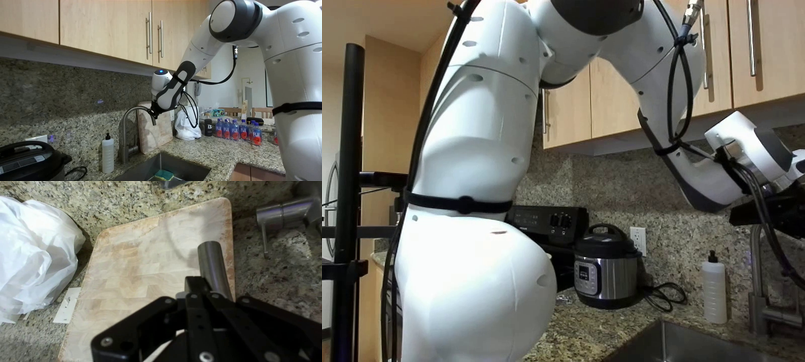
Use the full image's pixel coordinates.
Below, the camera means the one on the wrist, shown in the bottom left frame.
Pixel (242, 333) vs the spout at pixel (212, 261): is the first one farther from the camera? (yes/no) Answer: No
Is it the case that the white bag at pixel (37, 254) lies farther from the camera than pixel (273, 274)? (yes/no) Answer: Yes
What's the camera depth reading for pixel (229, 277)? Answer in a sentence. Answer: I'd estimate 30.3 cm.
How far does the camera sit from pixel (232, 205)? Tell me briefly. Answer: Close to 40.3 cm.
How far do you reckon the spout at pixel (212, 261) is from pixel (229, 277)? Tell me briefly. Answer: Close to 14.7 cm.
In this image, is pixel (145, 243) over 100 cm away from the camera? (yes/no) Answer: No
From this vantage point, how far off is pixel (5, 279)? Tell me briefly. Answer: Estimated at 43.1 cm.
